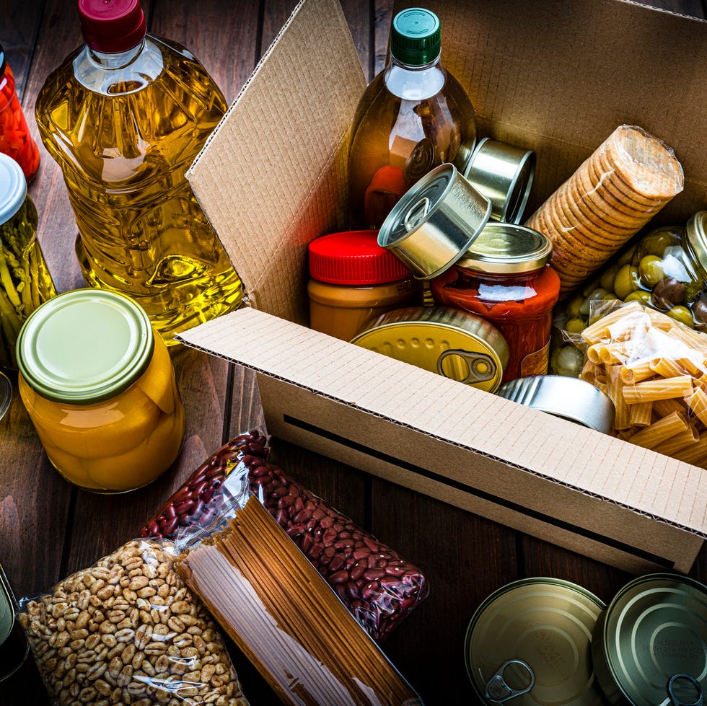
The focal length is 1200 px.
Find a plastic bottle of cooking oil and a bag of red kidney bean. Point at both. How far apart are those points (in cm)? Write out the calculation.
Plastic bottle of cooking oil: pixel (407, 120), depth ~ 85.3 cm
Bag of red kidney bean: pixel (306, 527), depth ~ 78.6 cm
Gap across the image ~ 28.8 cm
Depth gap = 85.3 - 78.6 = 6.7 cm
Distance = sqrt(gap across the image**2 + depth gap**2) = sqrt(28.8**2 + 6.7**2) = 29.6 cm
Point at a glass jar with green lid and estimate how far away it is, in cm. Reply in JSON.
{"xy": [100, 391], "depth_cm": 75.3}
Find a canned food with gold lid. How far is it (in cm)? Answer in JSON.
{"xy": [441, 344], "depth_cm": 81.3}
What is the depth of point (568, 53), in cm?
86.5
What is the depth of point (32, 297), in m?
0.864
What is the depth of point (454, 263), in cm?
81.6
